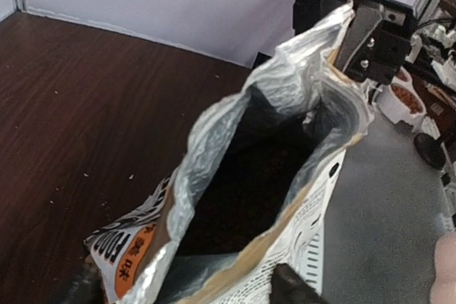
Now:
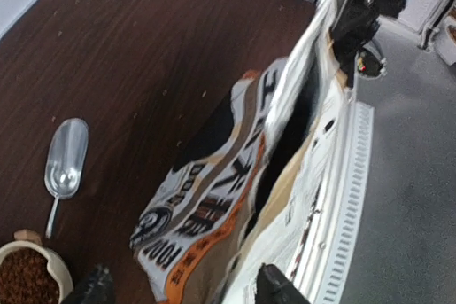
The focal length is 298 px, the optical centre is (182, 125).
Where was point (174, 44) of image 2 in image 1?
[99, 118]
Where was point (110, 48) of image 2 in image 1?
[27, 119]
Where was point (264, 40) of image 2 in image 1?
[199, 112]
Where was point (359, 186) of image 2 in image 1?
[315, 269]
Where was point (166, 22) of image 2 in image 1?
[91, 91]
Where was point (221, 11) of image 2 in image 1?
[152, 80]
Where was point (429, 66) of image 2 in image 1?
[376, 126]
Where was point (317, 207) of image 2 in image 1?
hidden
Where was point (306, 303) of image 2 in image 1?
on the gripper
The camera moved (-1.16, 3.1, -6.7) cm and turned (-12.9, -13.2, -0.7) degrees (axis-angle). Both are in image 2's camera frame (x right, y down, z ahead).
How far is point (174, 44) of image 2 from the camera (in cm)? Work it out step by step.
Match in image 1: (99, 118)
Lens distortion: small
Corrected for the turn = (99, 118) rotated by (12.9, 13.2, 0.7) degrees = (169, 50)
Disparity in y = 50 − 44 = 6 px, too small to triangulate
Depth by eye ≈ 57.4 cm
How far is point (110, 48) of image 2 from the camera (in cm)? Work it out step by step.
Match in image 1: (27, 119)
Lens distortion: too large to triangulate
Depth by eye ≈ 57.6 cm
